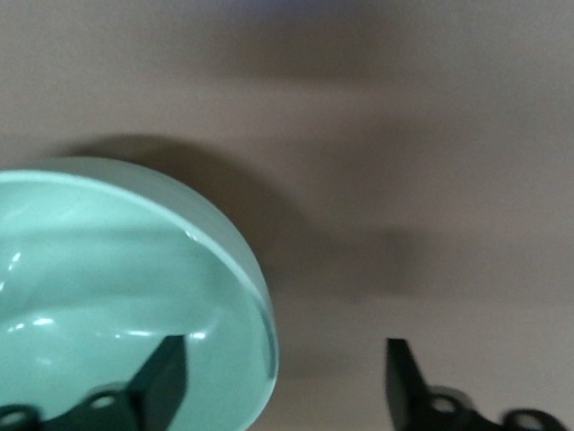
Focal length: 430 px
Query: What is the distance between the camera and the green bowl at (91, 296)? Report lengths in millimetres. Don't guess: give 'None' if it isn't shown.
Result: 196
